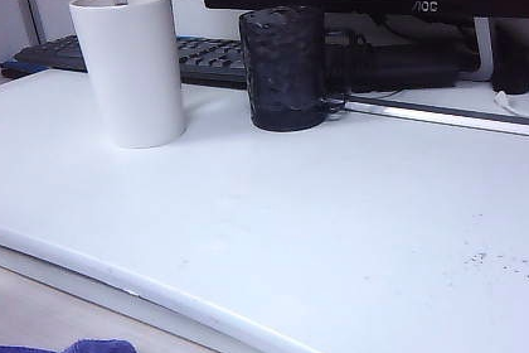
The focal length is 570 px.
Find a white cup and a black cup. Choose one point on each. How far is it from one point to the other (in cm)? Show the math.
White cup: at (127, 42), depth ≈ 46.4 cm
Black cup: at (281, 37), depth ≈ 48.0 cm
Offset across the image ≈ 12.4 cm
Depth offset = 48.0 - 46.4 = 1.6 cm
Straight-line distance = √(offset across the image² + depth offset²) = √(12.4² + 1.6²) = 12.5 cm
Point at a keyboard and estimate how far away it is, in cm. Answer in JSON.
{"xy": [208, 61], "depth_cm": 65.3}
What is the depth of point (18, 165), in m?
0.495
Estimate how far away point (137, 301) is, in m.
0.358
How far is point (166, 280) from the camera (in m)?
0.332
